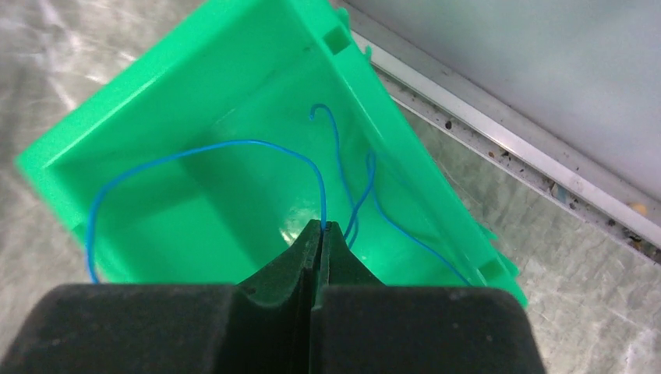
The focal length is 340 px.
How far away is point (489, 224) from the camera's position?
0.187 metres

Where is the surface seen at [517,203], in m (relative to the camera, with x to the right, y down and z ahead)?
(0.099, 0.010, 0.185)

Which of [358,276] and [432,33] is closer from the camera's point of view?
[358,276]

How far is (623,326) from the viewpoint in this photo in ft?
0.622

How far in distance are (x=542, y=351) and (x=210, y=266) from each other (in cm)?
19.3

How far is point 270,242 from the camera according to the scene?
197 mm

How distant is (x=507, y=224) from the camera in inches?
7.34

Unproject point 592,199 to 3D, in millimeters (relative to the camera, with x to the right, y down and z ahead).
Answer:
(152, 8, 198)

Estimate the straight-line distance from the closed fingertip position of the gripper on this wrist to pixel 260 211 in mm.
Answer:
59

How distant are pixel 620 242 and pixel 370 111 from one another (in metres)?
0.174

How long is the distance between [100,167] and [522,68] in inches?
8.01

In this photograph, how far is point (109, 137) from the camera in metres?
0.123

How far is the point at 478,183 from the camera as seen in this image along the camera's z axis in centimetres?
18.5

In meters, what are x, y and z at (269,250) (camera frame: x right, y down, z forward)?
(-0.039, 0.038, 0.198)

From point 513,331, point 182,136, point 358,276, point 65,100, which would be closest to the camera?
point 513,331

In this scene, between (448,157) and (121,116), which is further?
(448,157)

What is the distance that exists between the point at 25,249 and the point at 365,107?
24.0 centimetres

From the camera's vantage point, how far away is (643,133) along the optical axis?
0.172 m

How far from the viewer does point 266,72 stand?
0.527ft

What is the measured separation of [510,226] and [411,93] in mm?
94

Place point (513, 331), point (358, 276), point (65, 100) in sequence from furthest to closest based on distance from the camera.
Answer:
point (65, 100)
point (358, 276)
point (513, 331)

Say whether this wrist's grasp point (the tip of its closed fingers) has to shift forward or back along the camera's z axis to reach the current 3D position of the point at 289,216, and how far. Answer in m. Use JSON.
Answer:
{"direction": "forward", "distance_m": 0.045}

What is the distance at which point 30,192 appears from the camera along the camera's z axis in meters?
0.206

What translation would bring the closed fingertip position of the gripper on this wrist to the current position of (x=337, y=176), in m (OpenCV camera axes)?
(0.006, -0.024, 0.038)

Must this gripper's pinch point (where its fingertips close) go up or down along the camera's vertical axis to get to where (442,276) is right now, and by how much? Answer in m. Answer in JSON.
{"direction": "down", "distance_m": 0.033}

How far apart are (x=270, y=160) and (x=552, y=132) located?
16.6 centimetres
